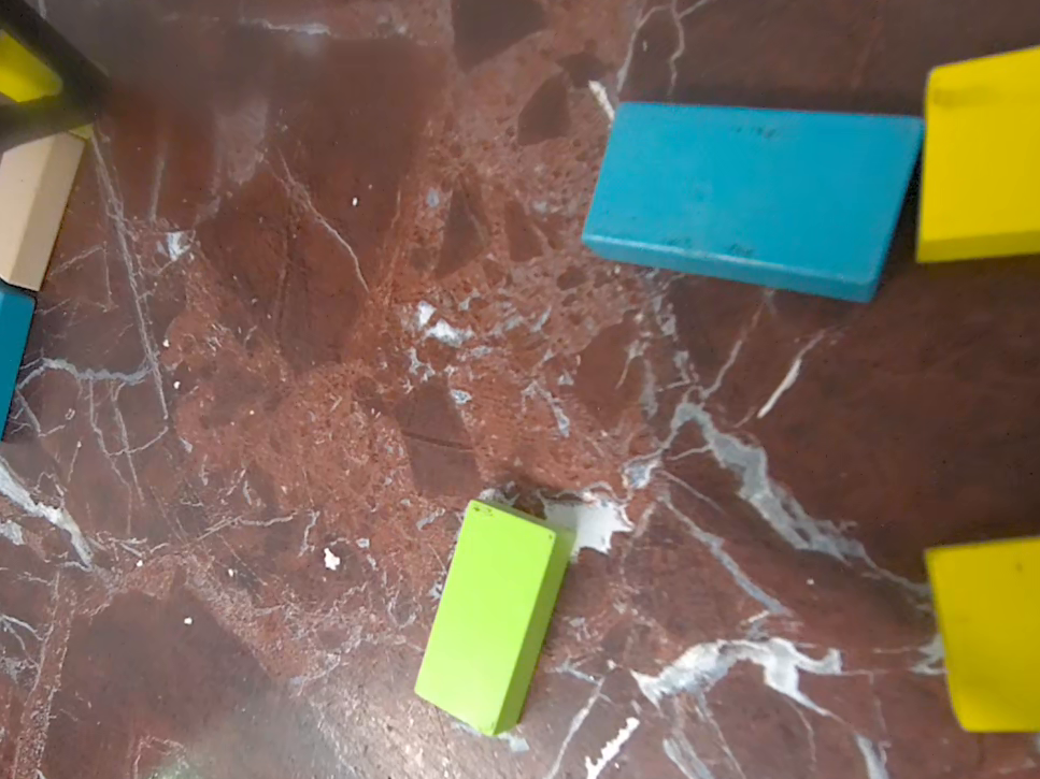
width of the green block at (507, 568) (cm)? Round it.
It measures about 3 centimeters.
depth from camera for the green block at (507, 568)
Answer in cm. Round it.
The camera is 18 centimeters from the green block at (507, 568).
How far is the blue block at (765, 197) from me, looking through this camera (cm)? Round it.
Depth: 15 centimeters.
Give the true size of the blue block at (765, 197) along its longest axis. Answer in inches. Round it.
It's about 2 inches long.
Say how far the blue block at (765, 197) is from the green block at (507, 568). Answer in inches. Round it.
The distance is about 4 inches.
